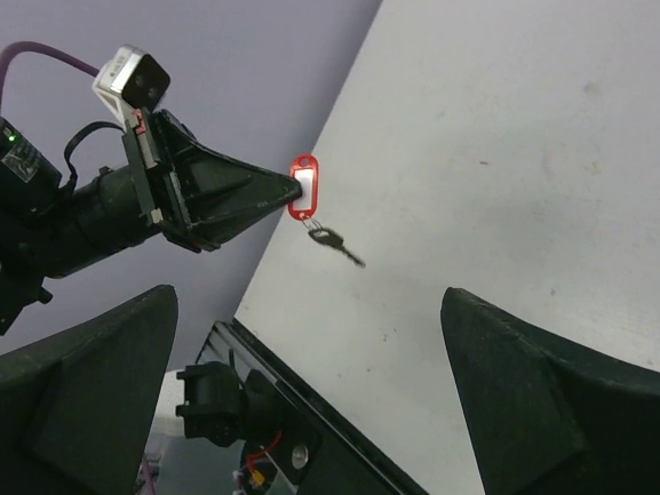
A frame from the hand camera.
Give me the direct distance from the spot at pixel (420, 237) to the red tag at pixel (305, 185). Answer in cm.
approx. 27.8 centimetres
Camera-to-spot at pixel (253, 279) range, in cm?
approx. 83.5 centimetres
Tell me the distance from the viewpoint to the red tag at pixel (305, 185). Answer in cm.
approx. 32.0 centimetres
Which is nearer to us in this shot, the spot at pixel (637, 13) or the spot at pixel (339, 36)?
the spot at pixel (637, 13)
